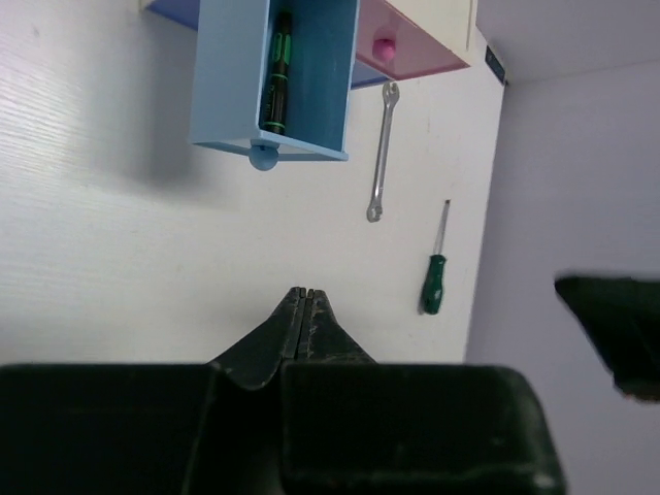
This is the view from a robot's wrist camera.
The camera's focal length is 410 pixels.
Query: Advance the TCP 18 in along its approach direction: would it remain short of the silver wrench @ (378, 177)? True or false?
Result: False.
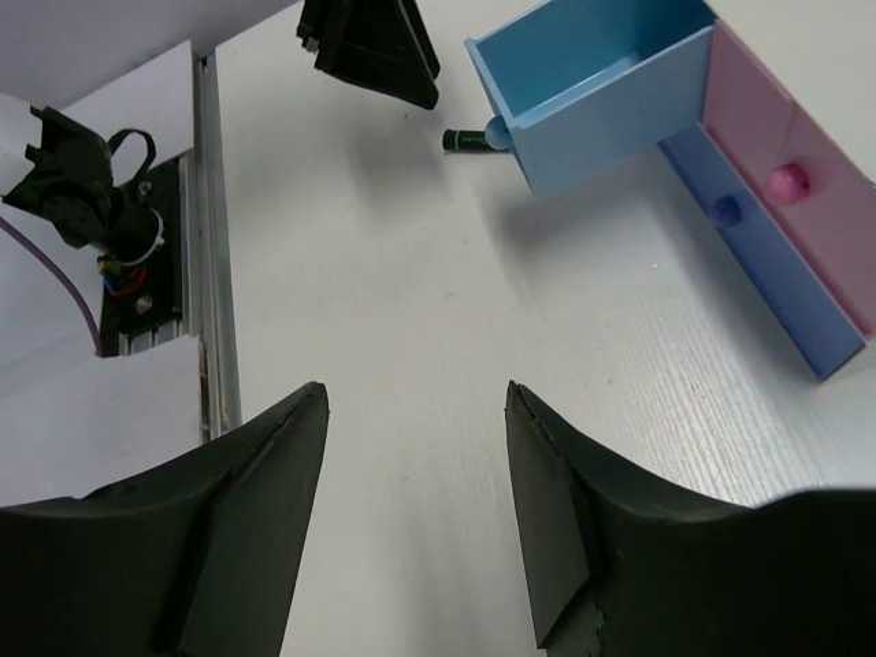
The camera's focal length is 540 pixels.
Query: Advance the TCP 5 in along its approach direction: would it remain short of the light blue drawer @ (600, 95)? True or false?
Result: True.
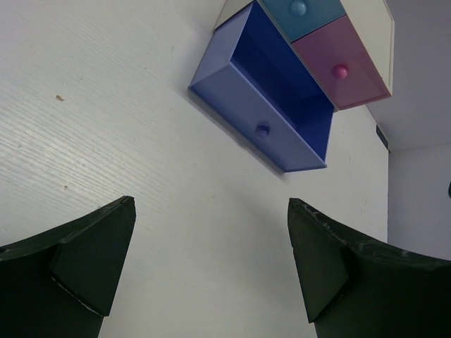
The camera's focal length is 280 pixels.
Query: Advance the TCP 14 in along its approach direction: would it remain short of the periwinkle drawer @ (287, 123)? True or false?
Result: False.
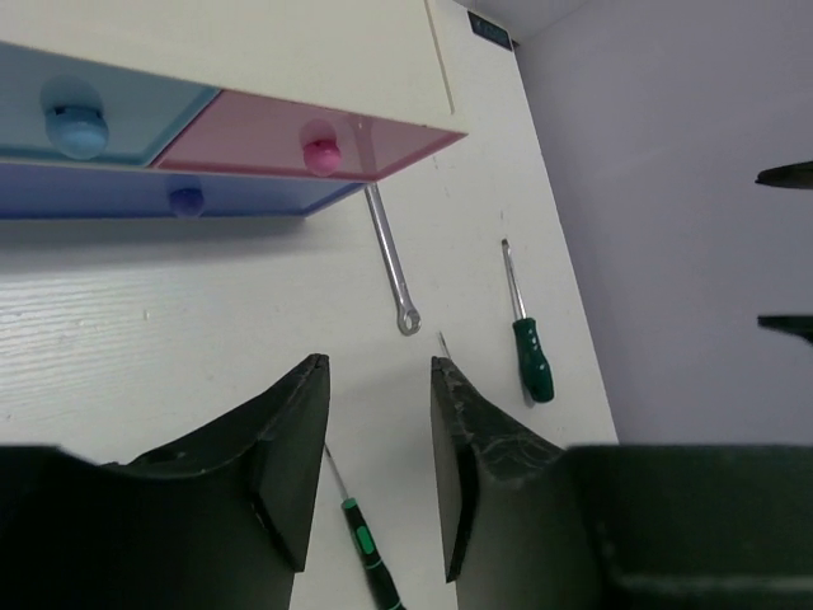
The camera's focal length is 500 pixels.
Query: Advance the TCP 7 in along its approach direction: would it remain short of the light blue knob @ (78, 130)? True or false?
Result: False.
